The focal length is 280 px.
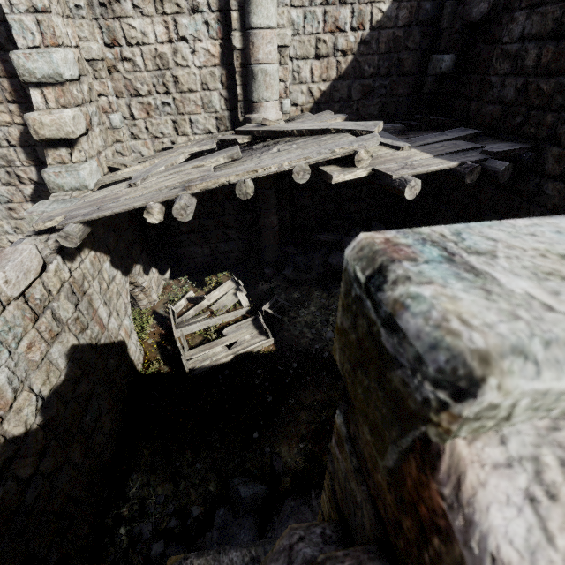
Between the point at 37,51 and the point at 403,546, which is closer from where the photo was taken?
the point at 403,546

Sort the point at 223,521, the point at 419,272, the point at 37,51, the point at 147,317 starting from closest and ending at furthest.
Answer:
the point at 419,272 < the point at 223,521 < the point at 37,51 < the point at 147,317

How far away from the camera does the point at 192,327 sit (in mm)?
7973

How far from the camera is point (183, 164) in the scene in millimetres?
5320

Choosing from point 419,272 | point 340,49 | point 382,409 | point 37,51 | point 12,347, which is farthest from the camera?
point 340,49

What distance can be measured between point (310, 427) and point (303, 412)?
344 millimetres

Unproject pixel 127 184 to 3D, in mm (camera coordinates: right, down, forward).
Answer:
(-2903, -1844, 5293)

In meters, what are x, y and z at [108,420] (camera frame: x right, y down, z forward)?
(-3.50, 2.77, 5.66)

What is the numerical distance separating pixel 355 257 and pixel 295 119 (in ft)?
26.0

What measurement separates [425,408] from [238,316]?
327 inches

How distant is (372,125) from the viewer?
5016 mm

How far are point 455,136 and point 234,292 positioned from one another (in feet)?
22.0

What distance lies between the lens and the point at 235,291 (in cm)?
884

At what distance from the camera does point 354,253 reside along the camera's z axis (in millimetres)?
431

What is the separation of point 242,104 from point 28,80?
4250 mm

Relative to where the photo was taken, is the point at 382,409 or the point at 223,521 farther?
the point at 223,521

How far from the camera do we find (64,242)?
4.30 meters

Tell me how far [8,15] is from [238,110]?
4.39 m

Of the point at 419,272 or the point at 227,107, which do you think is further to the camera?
the point at 227,107

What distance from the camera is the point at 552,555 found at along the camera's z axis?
0.24m

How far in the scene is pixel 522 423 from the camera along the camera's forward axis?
0.96 ft

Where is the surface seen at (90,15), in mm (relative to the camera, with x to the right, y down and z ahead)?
(-4110, -5716, 6047)

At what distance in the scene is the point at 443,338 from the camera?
0.89 ft
